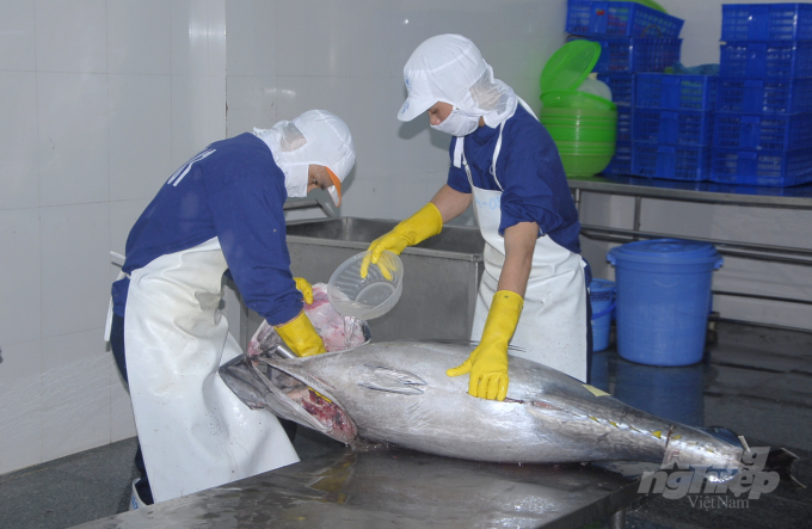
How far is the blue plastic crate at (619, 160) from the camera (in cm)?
597.7
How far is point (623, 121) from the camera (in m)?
5.941
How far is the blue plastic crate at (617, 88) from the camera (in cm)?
592.2
